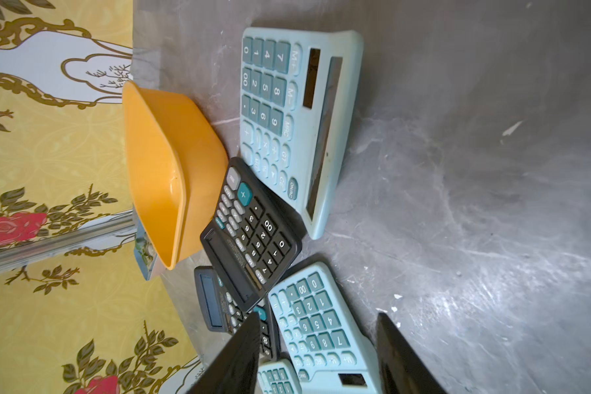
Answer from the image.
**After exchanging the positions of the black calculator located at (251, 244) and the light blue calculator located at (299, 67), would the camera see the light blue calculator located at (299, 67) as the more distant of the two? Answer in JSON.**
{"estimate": "yes"}

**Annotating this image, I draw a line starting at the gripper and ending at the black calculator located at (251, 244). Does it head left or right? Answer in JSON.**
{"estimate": "left"}

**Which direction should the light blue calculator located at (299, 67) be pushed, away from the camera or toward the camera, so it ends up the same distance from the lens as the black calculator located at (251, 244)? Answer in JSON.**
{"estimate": "away from the camera"}

